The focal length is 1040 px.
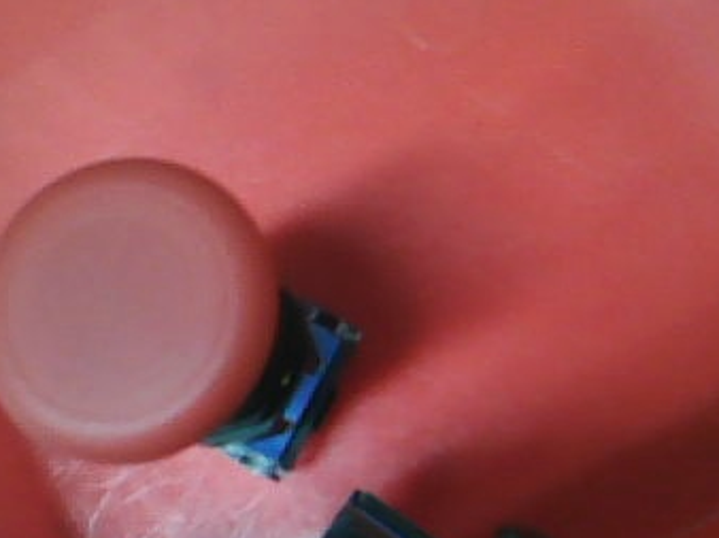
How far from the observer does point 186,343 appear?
0.13 meters

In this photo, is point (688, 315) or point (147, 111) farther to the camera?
point (147, 111)

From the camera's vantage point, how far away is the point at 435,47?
0.697ft

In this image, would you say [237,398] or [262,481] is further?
[262,481]

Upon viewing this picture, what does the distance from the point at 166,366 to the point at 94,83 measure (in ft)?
0.36

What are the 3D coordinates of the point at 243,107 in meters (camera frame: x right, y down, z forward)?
(-0.024, -0.033, 0.215)

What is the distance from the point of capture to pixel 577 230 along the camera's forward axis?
0.20 meters

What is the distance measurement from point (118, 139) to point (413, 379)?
7.9cm

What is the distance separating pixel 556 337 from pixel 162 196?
91 millimetres

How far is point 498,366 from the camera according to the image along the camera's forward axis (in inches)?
7.72

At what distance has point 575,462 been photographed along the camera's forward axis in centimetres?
19.1

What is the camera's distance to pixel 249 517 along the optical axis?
196mm

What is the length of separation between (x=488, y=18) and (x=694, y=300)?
2.69 inches

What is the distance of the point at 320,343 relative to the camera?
0.18 metres

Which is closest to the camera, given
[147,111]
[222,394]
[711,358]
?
[222,394]

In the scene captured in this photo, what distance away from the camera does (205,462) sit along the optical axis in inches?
7.84

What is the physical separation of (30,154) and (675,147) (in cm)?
12.8

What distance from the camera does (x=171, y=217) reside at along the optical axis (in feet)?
0.43

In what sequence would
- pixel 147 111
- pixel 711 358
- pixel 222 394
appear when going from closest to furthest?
pixel 222 394
pixel 711 358
pixel 147 111

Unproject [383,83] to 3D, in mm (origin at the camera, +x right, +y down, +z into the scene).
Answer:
(5, -37, 212)

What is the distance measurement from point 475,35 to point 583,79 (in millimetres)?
23

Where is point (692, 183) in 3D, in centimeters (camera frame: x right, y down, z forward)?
(6.2, -1.6, 19.9)
